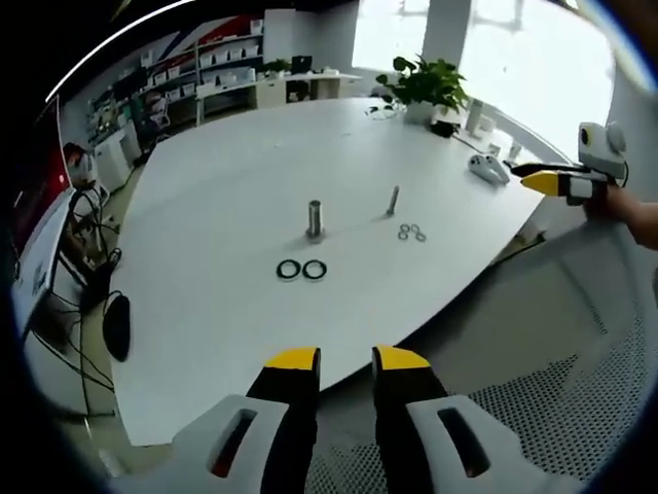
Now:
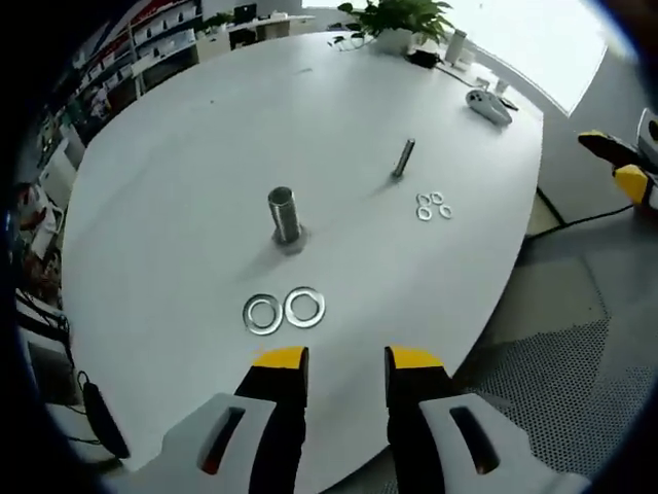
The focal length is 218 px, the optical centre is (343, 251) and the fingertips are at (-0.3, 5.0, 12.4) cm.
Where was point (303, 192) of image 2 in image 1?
[328, 209]
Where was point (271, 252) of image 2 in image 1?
[302, 240]
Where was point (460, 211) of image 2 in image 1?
[432, 237]
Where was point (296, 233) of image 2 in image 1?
[319, 230]
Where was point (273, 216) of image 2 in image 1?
[310, 215]
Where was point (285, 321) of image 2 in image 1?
[302, 276]
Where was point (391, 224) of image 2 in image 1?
[379, 238]
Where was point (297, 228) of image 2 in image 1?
[320, 228]
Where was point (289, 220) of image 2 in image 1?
[317, 220]
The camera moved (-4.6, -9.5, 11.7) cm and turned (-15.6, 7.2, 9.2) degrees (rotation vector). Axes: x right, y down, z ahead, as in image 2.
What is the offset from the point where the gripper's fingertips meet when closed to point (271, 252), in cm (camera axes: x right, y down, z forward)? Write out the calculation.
Same point in image 1: (302, 240)
Lens distortion: small
Corrected for the turn = (302, 240) rotated by (15.6, -7.2, -9.2) degrees = (264, 187)
Shift in y = 187 - 252 = -65 px
Pixels from centre = 187 - 251 = -64 px
Depth = (focal length * move down - pixels from centre * move ahead) / shift = (218 * (-9.5) - (-64) * 11.7) / (-65) = (-2071 - (-748.8)) / (-65) = -1322.2 / (-65) = 20.3 cm
Right of the camera ~ -6.9 cm
Down from the camera ~ 0.1 cm
From the fingertips = (right, down, depth) - fingertips = (-6.9, 0.1, 20.3) - (-0.3, 5.0, 12.4) = (-6.6, -4.9, 7.9) cm
Would closing now pinch that exact spot? no
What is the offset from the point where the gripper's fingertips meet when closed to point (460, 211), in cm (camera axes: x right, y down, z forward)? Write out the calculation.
Same point in image 1: (432, 237)
Lens distortion: too large to triangulate
Estimated depth ~ 24.5 cm
Right of the camera ~ 14.8 cm
Down from the camera ~ -5.0 cm
From the fingertips = (right, down, depth) - fingertips = (14.8, -5.0, 24.5) - (-0.3, 5.0, 12.4) = (15.1, -10.0, 12.1) cm
Would closing now pinch that exact spot? no
